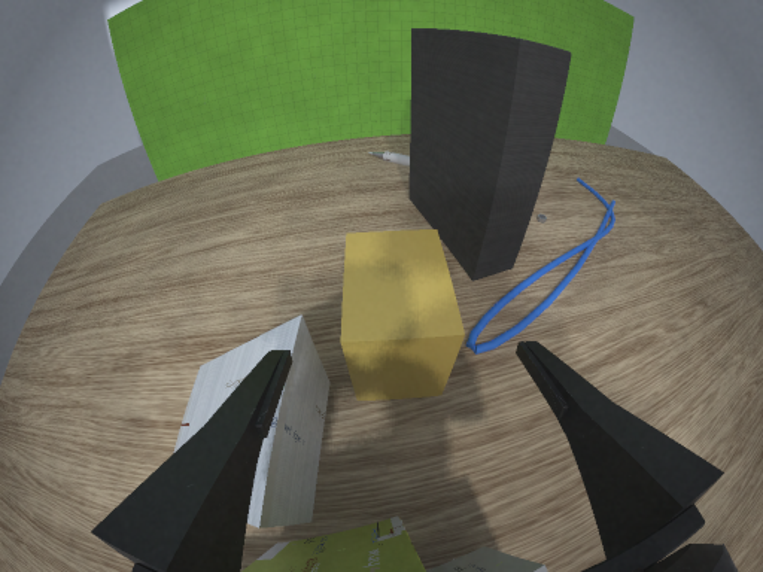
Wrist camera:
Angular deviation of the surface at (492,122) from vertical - 0 degrees
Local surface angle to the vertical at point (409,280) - 90 degrees
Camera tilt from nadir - 42 degrees
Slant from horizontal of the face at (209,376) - 36 degrees
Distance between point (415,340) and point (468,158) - 0.133 m
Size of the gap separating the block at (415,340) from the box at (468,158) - 0.044 m
